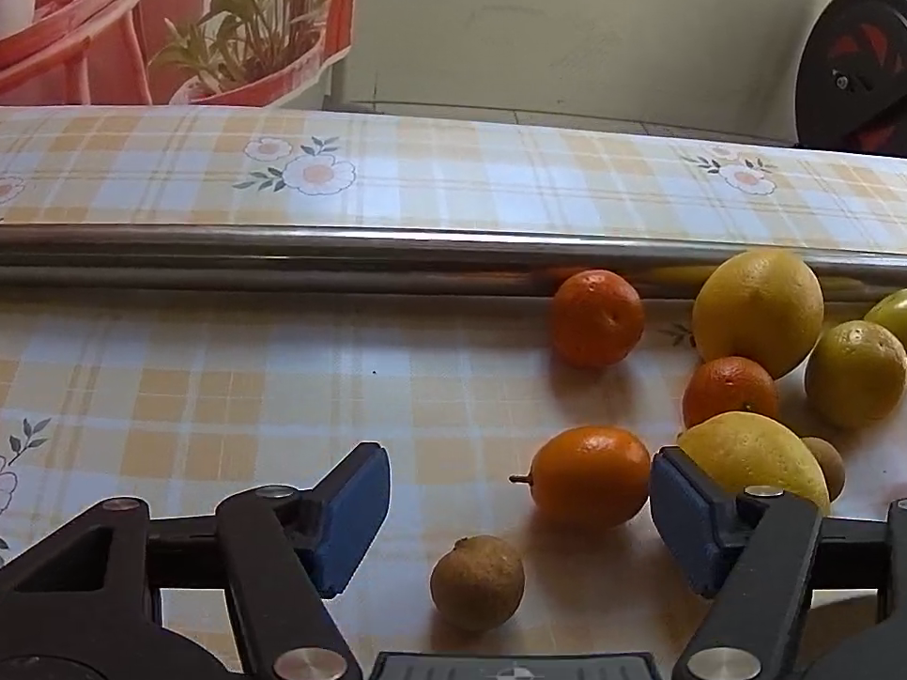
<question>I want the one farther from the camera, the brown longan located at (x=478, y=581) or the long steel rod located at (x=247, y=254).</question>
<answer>long steel rod</answer>
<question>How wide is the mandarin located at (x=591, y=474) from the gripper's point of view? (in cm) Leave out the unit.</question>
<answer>4.0</answer>
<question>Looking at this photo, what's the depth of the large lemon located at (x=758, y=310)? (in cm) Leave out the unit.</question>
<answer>26.5</answer>
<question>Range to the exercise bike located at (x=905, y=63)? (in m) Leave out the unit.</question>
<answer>1.074</answer>
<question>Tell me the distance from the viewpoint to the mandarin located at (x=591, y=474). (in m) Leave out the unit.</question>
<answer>0.213</answer>
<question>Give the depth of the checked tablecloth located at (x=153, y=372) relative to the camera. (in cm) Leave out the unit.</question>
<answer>24.2</answer>
